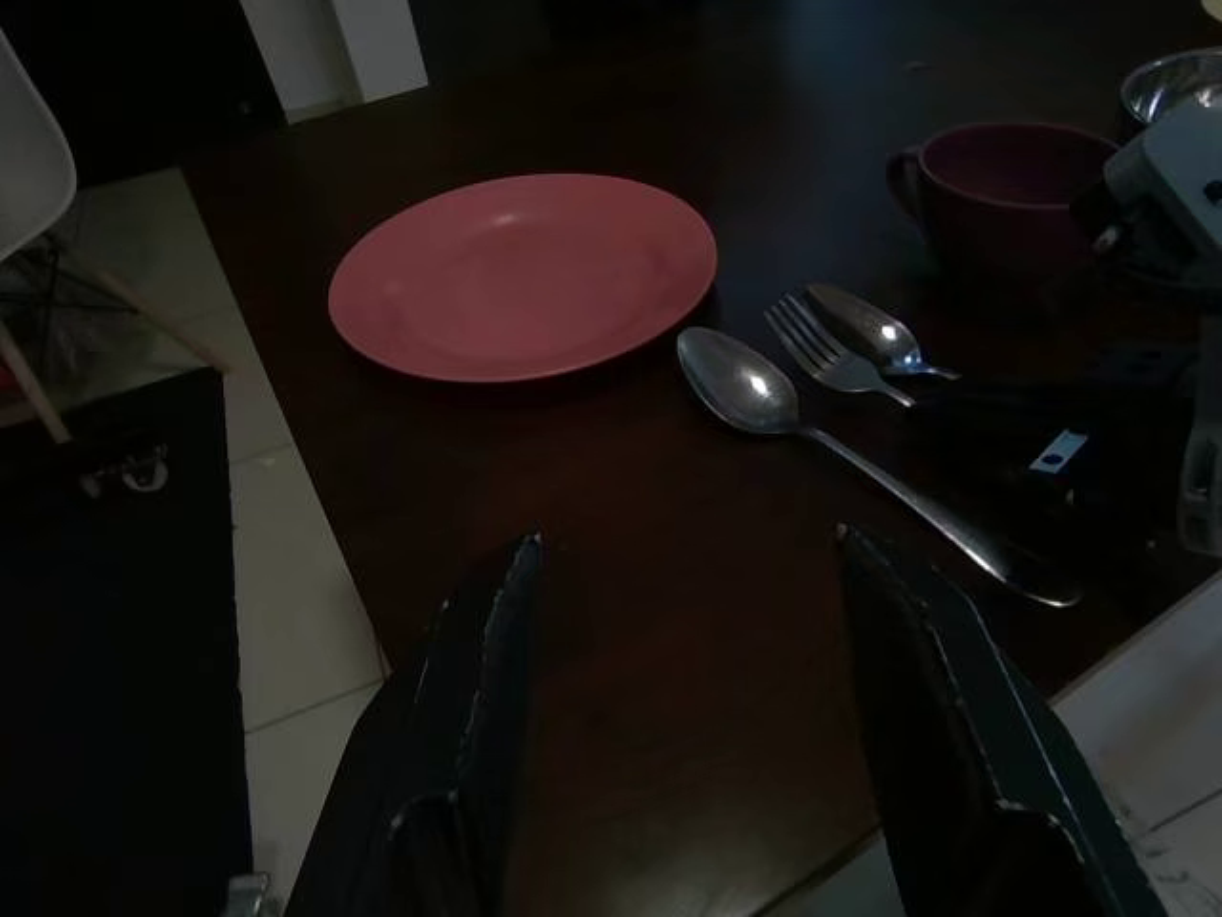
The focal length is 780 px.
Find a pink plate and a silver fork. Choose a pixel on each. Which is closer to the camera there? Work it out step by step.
Pink plate: at (527, 276), depth ≈ 44.5 cm
Silver fork: at (808, 342), depth ≈ 38.1 cm
Comparison: 38.1 < 44.5
Answer: silver fork
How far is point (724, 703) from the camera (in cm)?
25.0
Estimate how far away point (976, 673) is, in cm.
7.5
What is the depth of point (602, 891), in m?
0.215
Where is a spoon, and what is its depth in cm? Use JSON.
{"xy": [739, 386], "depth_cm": 34.0}
